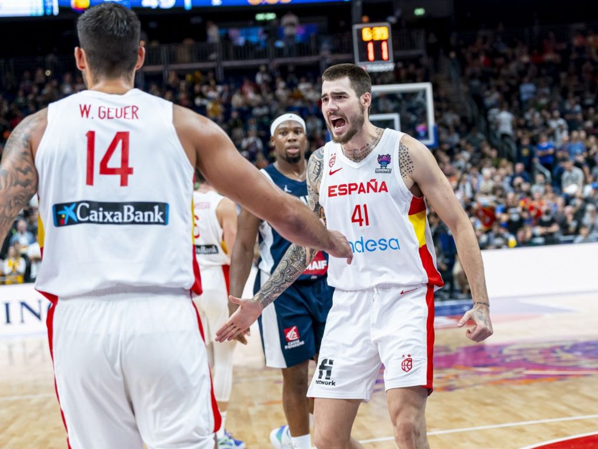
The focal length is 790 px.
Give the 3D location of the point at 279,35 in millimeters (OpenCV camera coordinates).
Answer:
(-617, -5959, 24875)

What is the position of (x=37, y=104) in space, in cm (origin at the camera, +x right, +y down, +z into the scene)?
(-718, -330, 2166)

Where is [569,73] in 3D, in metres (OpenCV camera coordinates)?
(7.71, -4.30, 22.47)

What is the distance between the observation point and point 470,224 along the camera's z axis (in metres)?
3.88

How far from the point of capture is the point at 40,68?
75.2ft

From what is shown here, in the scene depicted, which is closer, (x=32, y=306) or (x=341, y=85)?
(x=341, y=85)

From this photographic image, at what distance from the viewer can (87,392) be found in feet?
8.28

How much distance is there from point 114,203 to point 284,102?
1938 cm

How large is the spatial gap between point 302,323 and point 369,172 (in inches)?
64.0

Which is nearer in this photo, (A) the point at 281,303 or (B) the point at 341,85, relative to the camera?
(B) the point at 341,85

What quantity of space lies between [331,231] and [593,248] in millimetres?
12439

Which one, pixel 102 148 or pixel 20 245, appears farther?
pixel 20 245

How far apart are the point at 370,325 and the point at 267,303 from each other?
21.2 inches

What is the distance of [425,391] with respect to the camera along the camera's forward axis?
149 inches

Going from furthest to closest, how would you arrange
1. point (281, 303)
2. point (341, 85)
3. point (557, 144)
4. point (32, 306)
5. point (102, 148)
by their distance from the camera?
1. point (557, 144)
2. point (32, 306)
3. point (281, 303)
4. point (341, 85)
5. point (102, 148)

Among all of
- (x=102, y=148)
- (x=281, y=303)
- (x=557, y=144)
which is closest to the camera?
(x=102, y=148)

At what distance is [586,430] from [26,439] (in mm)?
4404

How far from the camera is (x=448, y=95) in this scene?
2333 centimetres

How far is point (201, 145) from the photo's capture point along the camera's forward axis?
2635 mm

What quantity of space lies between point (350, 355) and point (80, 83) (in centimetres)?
2039

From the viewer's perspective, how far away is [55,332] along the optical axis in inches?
101

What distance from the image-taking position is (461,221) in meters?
3.93

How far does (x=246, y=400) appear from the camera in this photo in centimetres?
774
